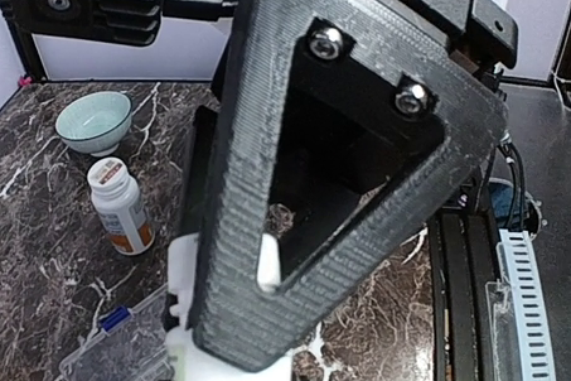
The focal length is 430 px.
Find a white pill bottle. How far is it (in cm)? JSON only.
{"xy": [117, 203], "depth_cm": 41.2}
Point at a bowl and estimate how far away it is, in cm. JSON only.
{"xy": [101, 107], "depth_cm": 60.5}
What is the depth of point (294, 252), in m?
0.136
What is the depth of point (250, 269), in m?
0.076
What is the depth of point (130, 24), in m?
0.118
